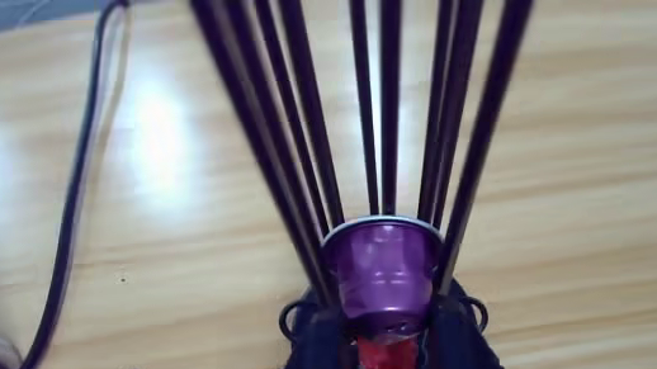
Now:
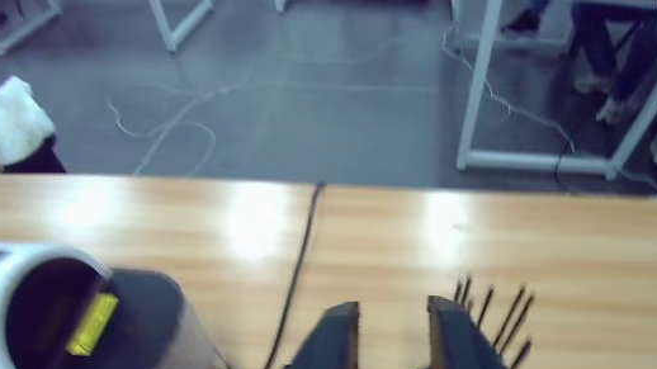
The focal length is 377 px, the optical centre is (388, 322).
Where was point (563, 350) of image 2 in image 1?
[550, 190]
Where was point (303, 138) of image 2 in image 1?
hidden
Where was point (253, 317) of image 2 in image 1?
[16, 239]
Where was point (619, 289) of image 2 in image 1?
[618, 83]
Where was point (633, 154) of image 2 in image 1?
out of view
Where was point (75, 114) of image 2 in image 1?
out of view
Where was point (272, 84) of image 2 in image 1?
out of view
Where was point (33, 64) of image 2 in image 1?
out of view
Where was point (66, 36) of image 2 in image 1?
out of view
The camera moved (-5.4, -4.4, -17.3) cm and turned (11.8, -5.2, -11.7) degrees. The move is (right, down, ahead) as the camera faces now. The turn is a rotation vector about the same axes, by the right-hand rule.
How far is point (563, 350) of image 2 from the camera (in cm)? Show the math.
In image 1: (550, 190)
Lens distortion: small
With the camera's turn undone = (550, 190) rotated by (-11.8, 5.2, 11.7) degrees = (601, 306)
Shift in y = 306 − 350 = -44 px
Pixels from centre = 306 − 322 = -16 px
Depth = (focal length × move down − pixels from centre × move ahead) ÷ shift = (377 × (-4.4) − (-16) × (-17.3)) ÷ (-44) = (-1658.8 − 276.8) ÷ (-44) = -1935.6 ÷ (-44) = 44.0 cm
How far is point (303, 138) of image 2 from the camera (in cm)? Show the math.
In image 1: hidden, so can't triangulate
Estimated depth ≈ 185.7 cm
